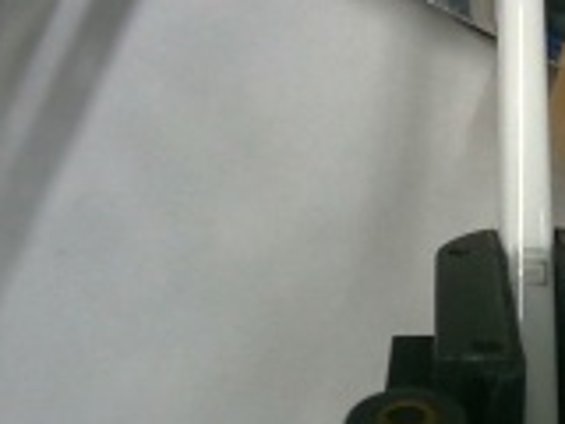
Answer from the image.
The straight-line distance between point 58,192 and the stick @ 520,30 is 87mm.
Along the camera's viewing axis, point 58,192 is 144mm out.
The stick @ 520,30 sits 90mm from the camera.
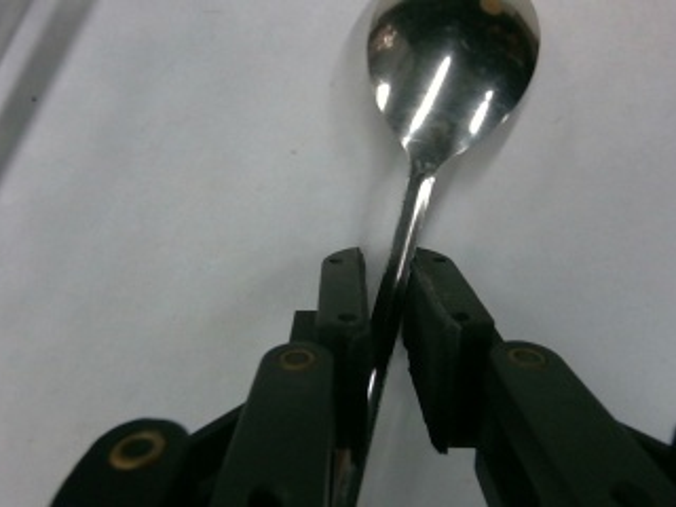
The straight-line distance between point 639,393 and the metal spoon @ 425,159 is 80mm.
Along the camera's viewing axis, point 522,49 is 83mm out.
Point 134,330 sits 111mm from the camera.
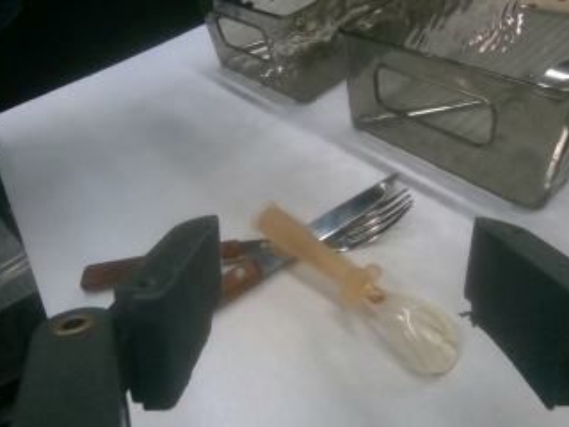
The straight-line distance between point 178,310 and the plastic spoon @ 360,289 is 126mm.
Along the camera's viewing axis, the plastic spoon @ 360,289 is 184mm out.
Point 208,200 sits 279mm from the camera.
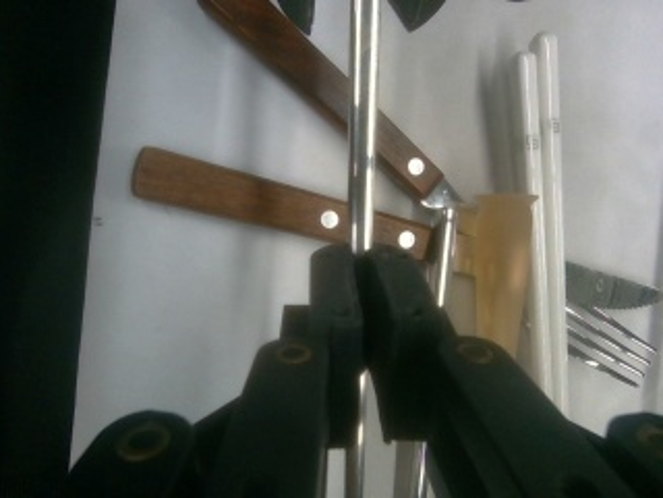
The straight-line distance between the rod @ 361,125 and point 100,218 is 93mm.
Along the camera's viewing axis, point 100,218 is 139mm out.
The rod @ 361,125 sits 91mm from the camera.
